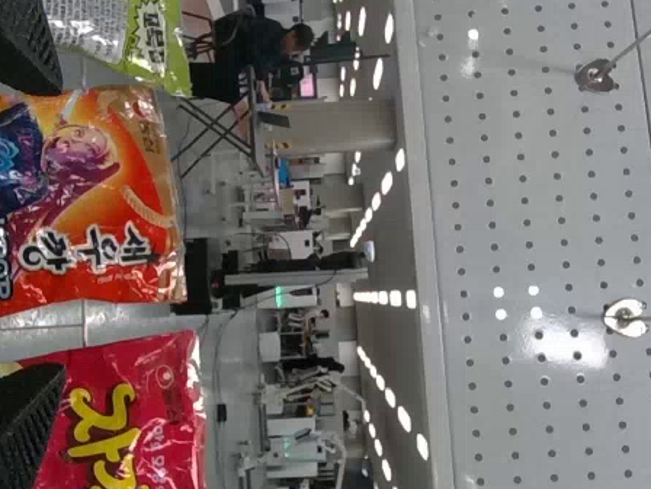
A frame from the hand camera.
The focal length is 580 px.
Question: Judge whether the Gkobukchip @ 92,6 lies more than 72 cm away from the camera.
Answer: No

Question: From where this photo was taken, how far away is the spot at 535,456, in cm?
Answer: The spot at 535,456 sits 40.5 cm from the camera.

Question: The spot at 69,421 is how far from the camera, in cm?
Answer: From the lens, the spot at 69,421 is about 36.2 cm away.

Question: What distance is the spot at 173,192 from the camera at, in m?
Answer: The distance between the lens and the spot at 173,192 is 0.429 m.

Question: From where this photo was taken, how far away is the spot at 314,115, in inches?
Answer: In this image, the depth of the spot at 314,115 is roughly 227.9 in.

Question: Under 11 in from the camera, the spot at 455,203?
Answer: No

